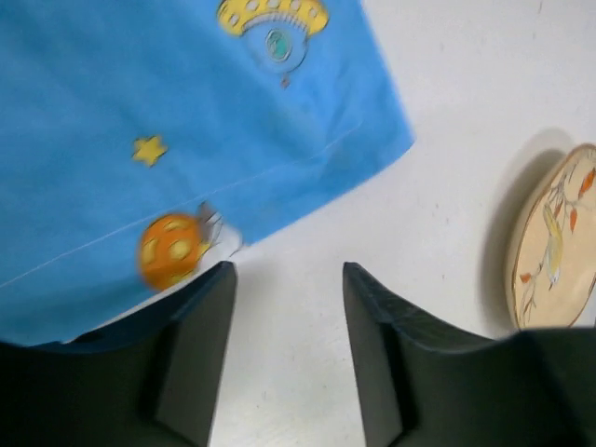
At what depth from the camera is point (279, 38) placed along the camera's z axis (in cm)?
15.7

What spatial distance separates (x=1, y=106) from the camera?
110mm

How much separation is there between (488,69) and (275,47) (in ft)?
0.57

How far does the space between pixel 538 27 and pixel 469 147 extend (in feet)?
0.40

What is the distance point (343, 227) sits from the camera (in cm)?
20.1

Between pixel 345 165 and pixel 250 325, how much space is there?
95 mm

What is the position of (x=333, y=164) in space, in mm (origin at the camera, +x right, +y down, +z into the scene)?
(17, -33, 187)

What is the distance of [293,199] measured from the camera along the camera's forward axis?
177mm

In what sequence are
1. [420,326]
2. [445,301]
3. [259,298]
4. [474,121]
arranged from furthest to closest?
[445,301] > [474,121] > [259,298] > [420,326]

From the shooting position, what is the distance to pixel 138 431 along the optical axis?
67 mm

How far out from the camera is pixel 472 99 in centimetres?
24.6

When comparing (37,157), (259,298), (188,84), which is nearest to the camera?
(37,157)

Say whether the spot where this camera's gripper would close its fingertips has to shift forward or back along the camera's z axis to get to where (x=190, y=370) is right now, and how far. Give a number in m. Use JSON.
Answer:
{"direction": "back", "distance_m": 0.061}

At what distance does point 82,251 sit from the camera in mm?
129

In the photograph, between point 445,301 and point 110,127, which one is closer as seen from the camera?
point 110,127

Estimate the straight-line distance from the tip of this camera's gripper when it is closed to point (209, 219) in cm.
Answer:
3.9

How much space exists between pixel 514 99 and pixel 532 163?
0.223 ft

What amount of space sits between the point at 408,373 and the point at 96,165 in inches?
4.77

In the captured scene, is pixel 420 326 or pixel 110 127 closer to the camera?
pixel 420 326

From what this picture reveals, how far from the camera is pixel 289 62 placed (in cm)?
16.2

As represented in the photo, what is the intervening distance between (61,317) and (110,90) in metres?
0.08

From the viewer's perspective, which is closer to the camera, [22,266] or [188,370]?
[188,370]

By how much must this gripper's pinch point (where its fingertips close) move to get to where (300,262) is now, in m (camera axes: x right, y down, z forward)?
(0.006, 0.001, 0.040)

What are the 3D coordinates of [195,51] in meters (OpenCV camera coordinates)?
(-0.040, -0.067, 0.137)

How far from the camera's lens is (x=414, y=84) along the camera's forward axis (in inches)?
8.31

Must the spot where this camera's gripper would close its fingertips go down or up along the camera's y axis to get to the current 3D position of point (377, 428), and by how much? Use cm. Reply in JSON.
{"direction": "down", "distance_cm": 3.0}

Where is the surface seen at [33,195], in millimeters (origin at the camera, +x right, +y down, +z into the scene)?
(-87, -11, 117)
